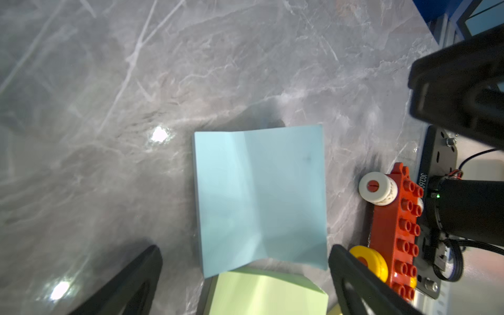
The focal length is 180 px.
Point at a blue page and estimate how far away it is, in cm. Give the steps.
Pixel: (260, 175)
Endpoints: (257, 130), (264, 257)
Size in the image = sqrt((264 - 257)^2 + (257 - 130)^2) = 127 px
Real size: about 7.9 cm
Depth = focal length * real size / size in the image = 180 * 7.9 / 127 = 11.2 cm
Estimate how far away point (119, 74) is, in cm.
9.8
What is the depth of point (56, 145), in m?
0.09
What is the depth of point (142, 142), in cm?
10.0
